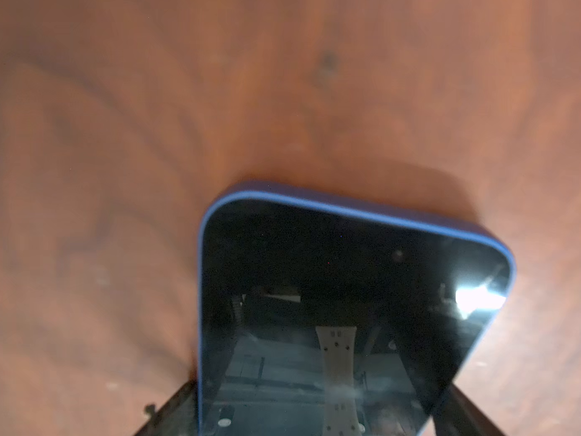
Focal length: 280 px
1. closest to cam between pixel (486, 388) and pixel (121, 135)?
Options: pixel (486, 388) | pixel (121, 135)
pixel (121, 135)
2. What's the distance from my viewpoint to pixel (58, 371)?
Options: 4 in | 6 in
4 in
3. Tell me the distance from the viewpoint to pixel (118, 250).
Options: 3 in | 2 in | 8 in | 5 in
3 in
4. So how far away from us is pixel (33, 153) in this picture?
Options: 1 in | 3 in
3 in
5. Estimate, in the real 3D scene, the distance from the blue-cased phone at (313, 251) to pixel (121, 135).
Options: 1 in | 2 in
2 in
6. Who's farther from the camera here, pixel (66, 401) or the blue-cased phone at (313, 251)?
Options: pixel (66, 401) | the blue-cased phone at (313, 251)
pixel (66, 401)
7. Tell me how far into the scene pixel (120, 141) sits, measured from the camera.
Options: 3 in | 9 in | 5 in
3 in
